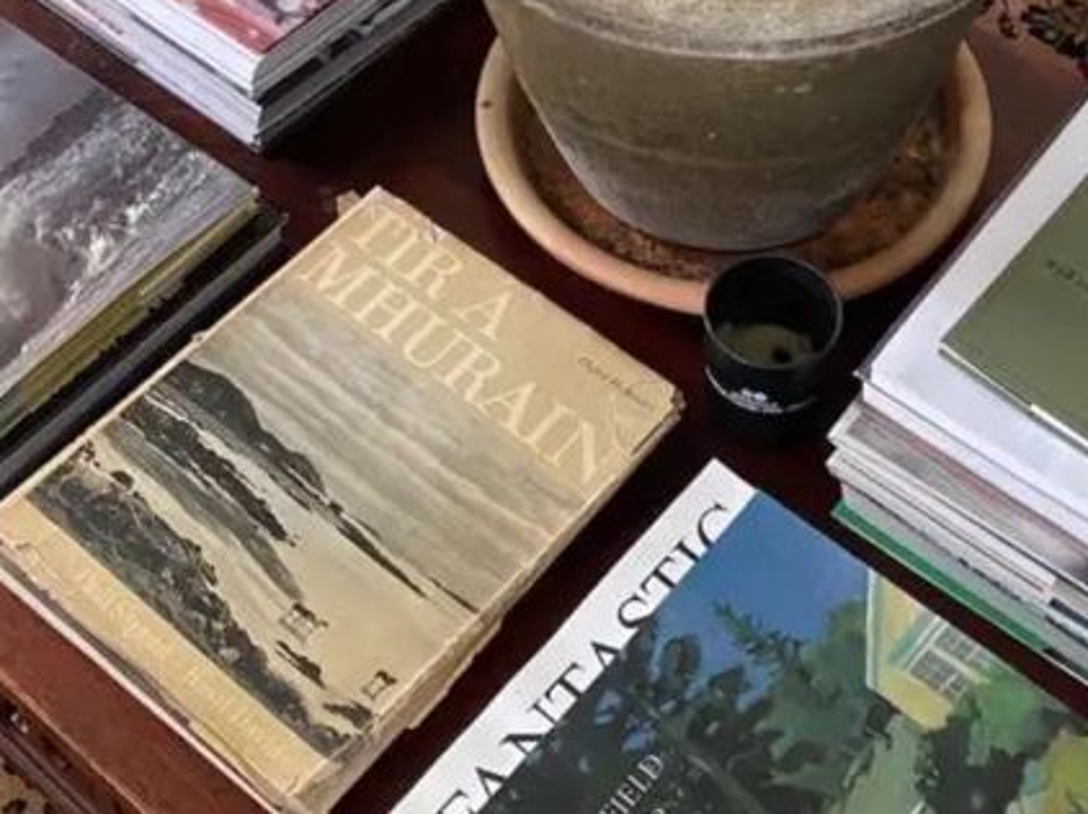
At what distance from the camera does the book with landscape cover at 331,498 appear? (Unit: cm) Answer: The camera is 135.3 cm from the book with landscape cover at 331,498.
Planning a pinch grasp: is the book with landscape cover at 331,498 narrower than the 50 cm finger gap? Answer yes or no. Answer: yes
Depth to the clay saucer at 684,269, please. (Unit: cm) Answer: Estimated at 148.0 cm.
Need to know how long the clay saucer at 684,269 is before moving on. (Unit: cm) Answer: 25.2 cm, roughly.
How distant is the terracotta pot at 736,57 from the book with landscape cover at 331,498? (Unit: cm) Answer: Looks like 29.0 cm.
